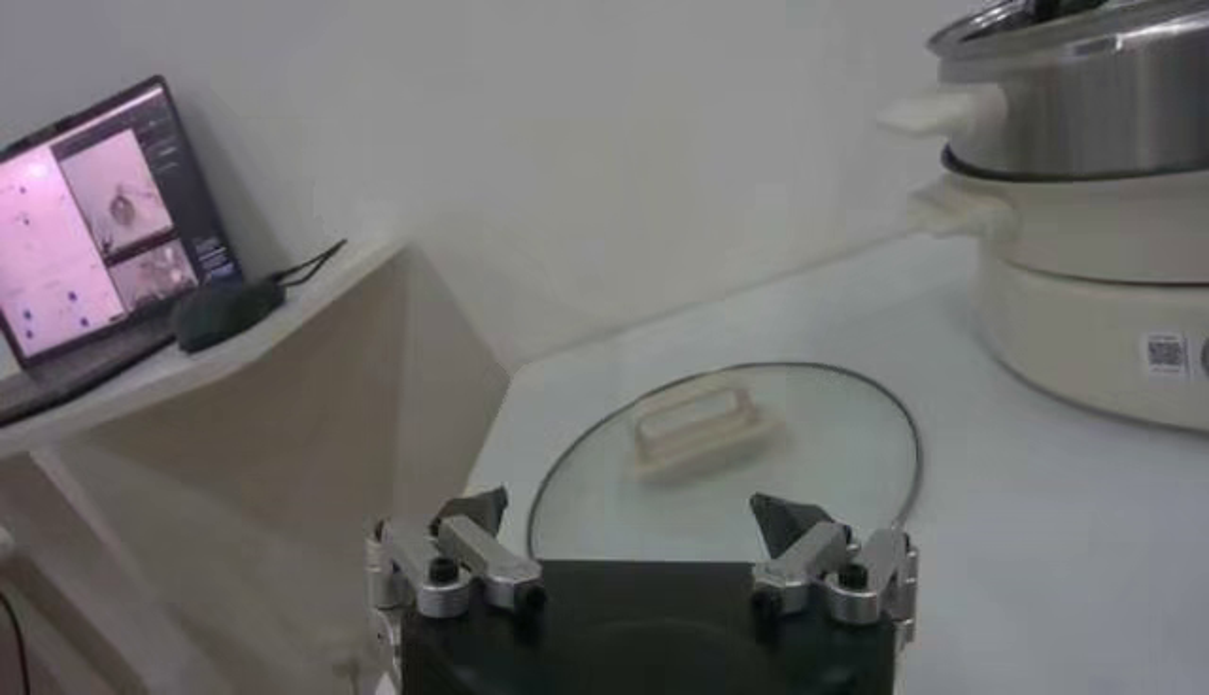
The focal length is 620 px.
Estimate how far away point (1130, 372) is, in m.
0.324
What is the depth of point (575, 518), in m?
0.461
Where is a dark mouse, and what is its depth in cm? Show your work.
Pixel: (223, 306)
Endpoints: (177, 332), (275, 283)
Size in the image = √((275 − 177)² + (332 − 283)²) = 110 px
True size ≈ 8.9 cm
Depth = focal length × true size ÷ size in the image = 620 × 8.9 ÷ 110 = 50.2 cm
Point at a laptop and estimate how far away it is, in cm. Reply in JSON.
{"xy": [116, 244], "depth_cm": 71.3}
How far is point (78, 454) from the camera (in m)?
0.910
